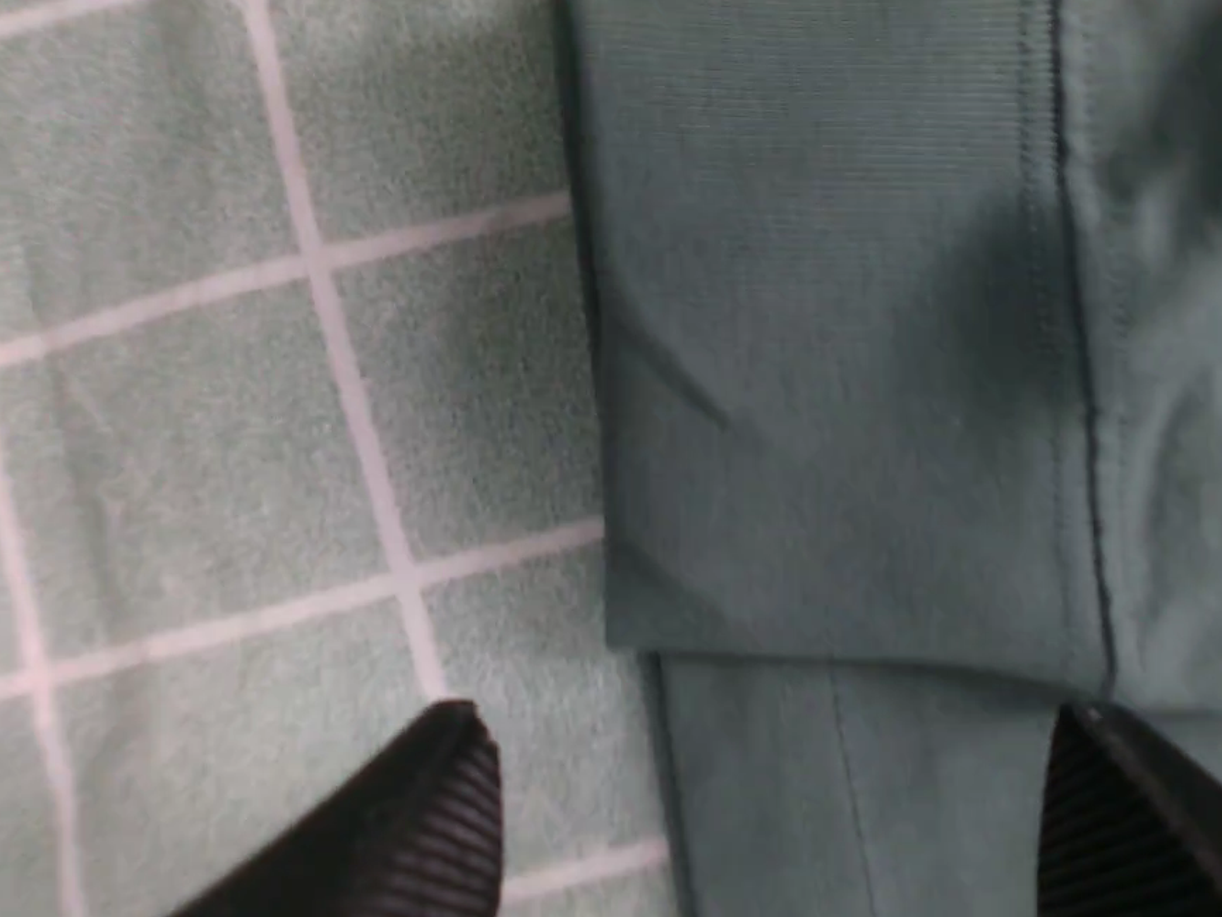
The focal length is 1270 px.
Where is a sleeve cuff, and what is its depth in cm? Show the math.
Position in the image: (827, 374)
Edge pixels: (592, 344), (1078, 302)
Apparent span = sqrt((1078 - 592)^2 + (344 - 302)^2) = 488 px
Real span: about 5.8 cm
Depth = focal length * real span / apparent span = 1270 * 5.8 / 488 = 15.1 cm
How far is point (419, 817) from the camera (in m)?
0.092
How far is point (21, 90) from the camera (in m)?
0.157
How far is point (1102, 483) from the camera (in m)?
0.153
